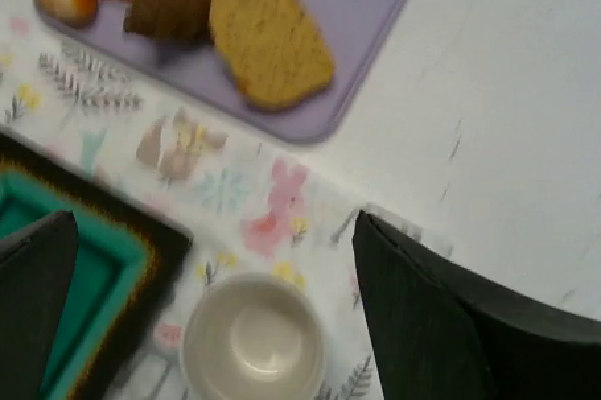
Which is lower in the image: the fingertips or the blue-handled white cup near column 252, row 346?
The blue-handled white cup near column 252, row 346 is lower in the image.
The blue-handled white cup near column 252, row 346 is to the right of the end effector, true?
Yep
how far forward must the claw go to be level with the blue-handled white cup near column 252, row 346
35 millimetres along the approach axis.
